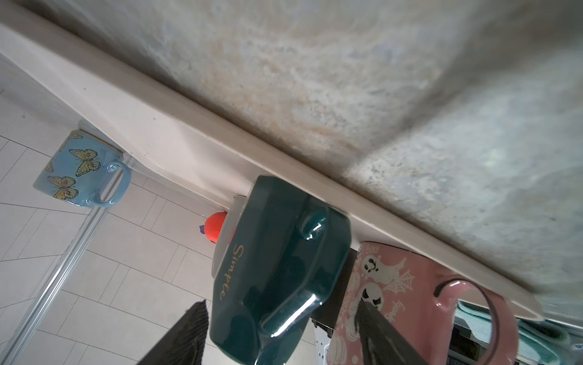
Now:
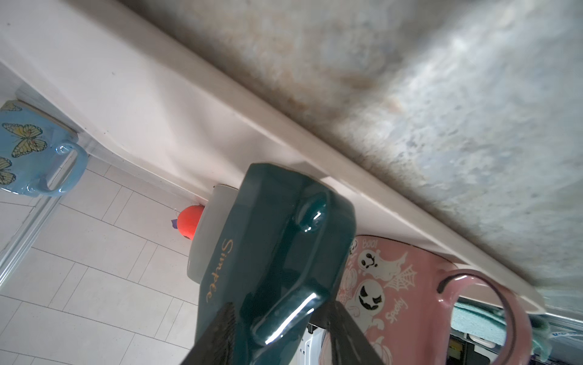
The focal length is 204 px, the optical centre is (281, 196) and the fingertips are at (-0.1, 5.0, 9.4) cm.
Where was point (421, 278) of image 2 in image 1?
[419, 282]
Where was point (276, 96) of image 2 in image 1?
[270, 136]
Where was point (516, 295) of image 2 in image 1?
[506, 300]
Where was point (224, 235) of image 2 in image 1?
[234, 241]
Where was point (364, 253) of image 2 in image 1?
[367, 258]
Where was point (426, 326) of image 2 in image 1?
[425, 327]
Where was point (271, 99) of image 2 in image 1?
[266, 138]
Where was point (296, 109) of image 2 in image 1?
[286, 145]
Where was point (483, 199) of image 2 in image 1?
[447, 212]
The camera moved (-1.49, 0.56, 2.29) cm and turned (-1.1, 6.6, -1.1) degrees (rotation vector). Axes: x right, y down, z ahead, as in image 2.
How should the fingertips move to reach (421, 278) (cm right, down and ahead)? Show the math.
Match in image 1: (419, 282)
Lens distortion: small
Corrected for the turn = (419, 282) rotated by (1.1, -6.6, 1.1) degrees = (385, 274)
Disparity in x = 385 - 421 = -36 px
Pixels from centre = 385 - 281 = 104 px
Depth = (focal length × move right - pixels from centre × move ahead) / disparity = (204 × (-1.49) - 104 × 2.29) / (-36) = (-303.96 - 238.16) / (-36) = -542.12 / (-36) = 15.1 cm
Right of the camera ≈ 10.4 cm
Down from the camera ≈ 5.7 cm
Offset = (right, down, depth) - fingertips = (10.4, 5.7, 15.1) - (-0.1, 5.0, 9.4) = (10.5, 0.7, 5.7) cm
Would the fingertips close on that exact spot? no
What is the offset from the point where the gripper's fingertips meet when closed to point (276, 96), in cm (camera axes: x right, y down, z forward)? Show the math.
Match in image 1: (270, 136)
Lens distortion: small
Corrected for the turn = (270, 136) rotated by (1.1, -6.6, 1.1) degrees = (247, 130)
Disparity in y = 130 - 96 = 34 px
Pixels from centre = 130 - 196 = -66 px
Depth = (focal length × move down - pixels from centre × move ahead) / disparity = (204 × 0.56 - (-66) × 2.29) / 34 = (114.24 - (-151.14)) / 34 = 265.38 / 34 = 7.8 cm
Right of the camera ≈ -0.2 cm
Down from the camera ≈ -3.6 cm
Offset = (right, down, depth) - fingertips = (-0.2, -3.6, 7.8) - (-0.1, 5.0, 9.4) = (-0.1, -8.6, -1.6) cm
Would the fingertips close on that exact spot? no
